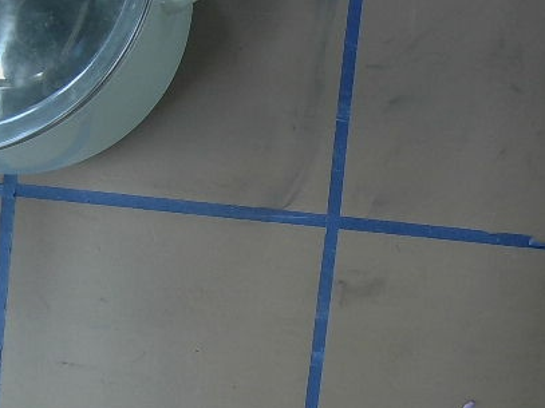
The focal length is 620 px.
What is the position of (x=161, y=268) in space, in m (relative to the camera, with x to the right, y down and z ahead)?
(-0.084, 0.049, 0.467)

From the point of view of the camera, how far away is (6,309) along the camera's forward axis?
46.8 centimetres

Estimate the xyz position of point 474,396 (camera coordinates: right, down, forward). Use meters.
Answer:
(0.157, 0.150, 0.470)

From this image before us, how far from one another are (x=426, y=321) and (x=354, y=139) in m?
0.15

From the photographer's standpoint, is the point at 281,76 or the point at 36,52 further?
the point at 281,76

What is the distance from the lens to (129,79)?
35.6cm

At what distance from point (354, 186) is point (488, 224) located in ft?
0.35

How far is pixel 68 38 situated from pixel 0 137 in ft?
0.37

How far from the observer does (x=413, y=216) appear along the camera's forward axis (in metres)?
0.47

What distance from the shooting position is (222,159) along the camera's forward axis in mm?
465

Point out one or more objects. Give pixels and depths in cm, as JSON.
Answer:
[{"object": "pot", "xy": [156, 74], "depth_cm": 39.1}]

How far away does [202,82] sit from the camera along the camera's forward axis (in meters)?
0.46

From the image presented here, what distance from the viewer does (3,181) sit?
466 mm

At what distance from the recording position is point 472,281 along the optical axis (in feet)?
1.53

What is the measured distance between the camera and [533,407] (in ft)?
1.54

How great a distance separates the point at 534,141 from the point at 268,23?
0.22 metres

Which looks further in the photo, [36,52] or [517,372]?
[517,372]
